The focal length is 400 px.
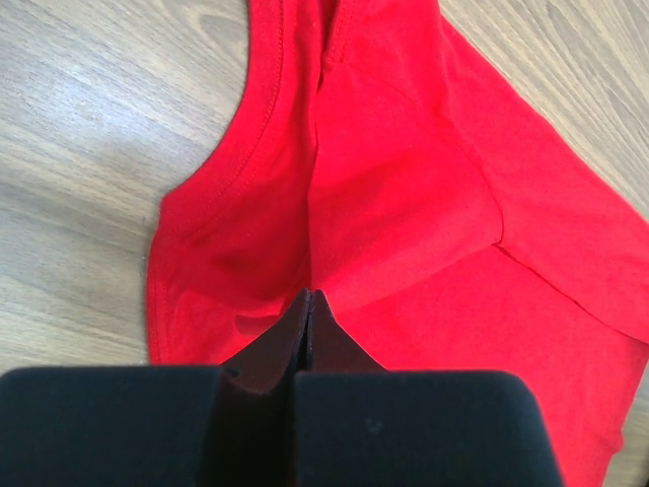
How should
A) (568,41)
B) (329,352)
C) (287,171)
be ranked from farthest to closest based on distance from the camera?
(568,41) → (287,171) → (329,352)

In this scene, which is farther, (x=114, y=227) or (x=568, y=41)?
(x=568, y=41)

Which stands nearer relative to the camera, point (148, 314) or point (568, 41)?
point (148, 314)

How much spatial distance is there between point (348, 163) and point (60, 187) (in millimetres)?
157

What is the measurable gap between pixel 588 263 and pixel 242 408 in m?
0.446

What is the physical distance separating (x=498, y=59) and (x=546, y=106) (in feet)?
0.226

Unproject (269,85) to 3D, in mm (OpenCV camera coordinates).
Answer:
(-32, -91, 221)

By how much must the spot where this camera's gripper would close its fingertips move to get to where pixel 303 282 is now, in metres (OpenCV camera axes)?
(-0.008, 0.003, 0.099)

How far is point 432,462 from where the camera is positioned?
0.028 meters

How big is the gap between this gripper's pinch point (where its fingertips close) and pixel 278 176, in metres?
0.107

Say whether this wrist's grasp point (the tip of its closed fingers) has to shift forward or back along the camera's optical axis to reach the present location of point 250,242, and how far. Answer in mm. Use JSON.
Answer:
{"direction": "forward", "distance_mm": 81}

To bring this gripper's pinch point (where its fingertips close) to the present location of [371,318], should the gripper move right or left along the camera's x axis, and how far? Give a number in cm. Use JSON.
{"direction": "right", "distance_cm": 3.9}

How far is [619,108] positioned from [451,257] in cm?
25.2

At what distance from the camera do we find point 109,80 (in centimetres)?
18.9

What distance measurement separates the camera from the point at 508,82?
0.307m

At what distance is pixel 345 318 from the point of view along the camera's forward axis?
10.88 inches

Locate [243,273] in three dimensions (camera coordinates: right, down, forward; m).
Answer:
(-0.049, 0.015, 0.233)

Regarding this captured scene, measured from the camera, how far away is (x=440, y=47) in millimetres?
256

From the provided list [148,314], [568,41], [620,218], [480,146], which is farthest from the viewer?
[620,218]

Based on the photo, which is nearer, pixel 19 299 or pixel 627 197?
pixel 19 299

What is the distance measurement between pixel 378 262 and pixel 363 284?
0.018 metres

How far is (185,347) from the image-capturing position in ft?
0.741

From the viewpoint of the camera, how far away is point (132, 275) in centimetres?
21.1

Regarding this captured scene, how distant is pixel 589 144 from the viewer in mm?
369

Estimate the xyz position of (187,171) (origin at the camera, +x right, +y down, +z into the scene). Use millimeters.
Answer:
(-75, -41, 213)

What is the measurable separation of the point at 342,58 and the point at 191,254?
145 mm

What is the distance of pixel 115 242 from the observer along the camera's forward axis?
204mm
